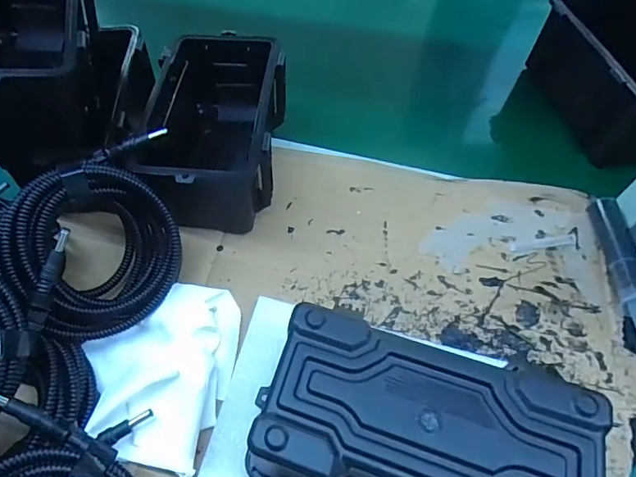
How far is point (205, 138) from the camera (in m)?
0.371
